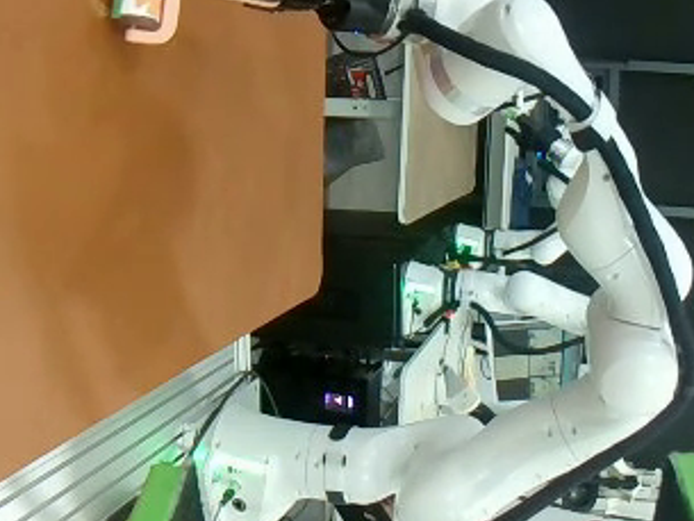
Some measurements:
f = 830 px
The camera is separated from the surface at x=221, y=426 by 1130 millimetres.
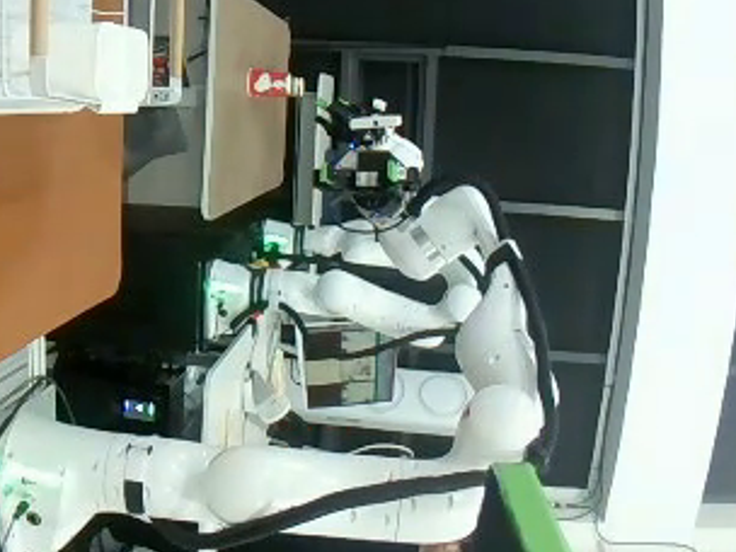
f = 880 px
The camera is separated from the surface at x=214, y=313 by 2016 millimetres.
